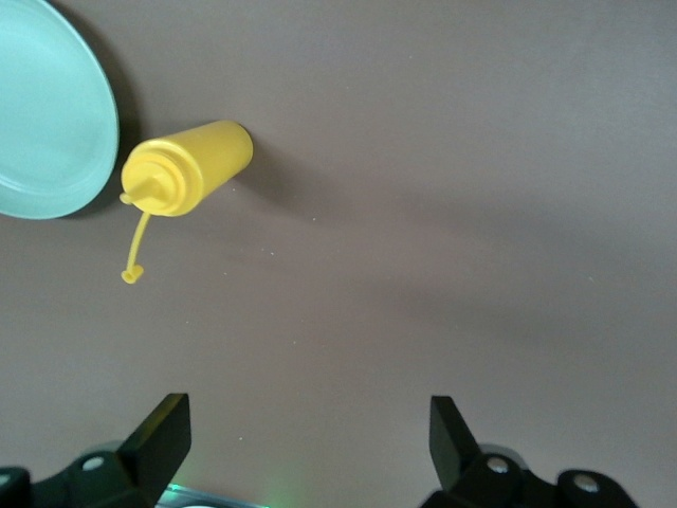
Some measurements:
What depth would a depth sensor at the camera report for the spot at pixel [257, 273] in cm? approximately 42.7 cm
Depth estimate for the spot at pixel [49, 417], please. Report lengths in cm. approximately 53.7 cm
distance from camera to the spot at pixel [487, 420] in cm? approximately 48.8 cm
